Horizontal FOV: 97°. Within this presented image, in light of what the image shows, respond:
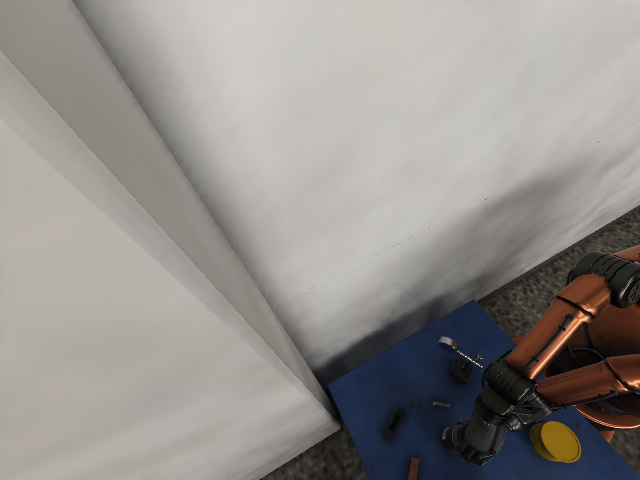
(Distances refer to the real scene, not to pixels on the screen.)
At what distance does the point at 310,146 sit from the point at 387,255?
1.336ft

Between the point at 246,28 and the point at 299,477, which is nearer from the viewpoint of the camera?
the point at 246,28

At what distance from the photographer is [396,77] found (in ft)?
1.140

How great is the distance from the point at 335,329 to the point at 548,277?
1759mm

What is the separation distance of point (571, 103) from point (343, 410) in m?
1.024

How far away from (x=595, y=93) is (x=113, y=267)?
888 mm

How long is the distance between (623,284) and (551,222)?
0.788 m

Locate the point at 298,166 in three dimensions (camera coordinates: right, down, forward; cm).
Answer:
(-2.9, -9.8, 37.5)

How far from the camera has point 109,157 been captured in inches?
4.81

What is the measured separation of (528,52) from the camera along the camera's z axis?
0.421 metres

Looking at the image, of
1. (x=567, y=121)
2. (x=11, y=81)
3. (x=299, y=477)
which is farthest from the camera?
(x=299, y=477)

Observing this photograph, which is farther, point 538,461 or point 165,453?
point 538,461

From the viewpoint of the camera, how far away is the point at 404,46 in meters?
0.323

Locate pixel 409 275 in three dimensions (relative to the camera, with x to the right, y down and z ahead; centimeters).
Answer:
(27.4, 10.9, 86.2)

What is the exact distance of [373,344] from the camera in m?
1.281

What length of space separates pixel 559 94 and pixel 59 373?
0.804 m

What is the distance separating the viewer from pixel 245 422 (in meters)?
0.472

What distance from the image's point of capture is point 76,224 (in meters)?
0.115

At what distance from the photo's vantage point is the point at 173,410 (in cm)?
29.6

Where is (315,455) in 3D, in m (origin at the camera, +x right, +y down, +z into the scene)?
(-0.023, 1.113, 1.455)

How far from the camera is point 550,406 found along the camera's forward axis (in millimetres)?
703

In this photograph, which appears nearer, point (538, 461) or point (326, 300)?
point (326, 300)

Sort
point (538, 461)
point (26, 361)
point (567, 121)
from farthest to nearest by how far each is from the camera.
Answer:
1. point (538, 461)
2. point (567, 121)
3. point (26, 361)
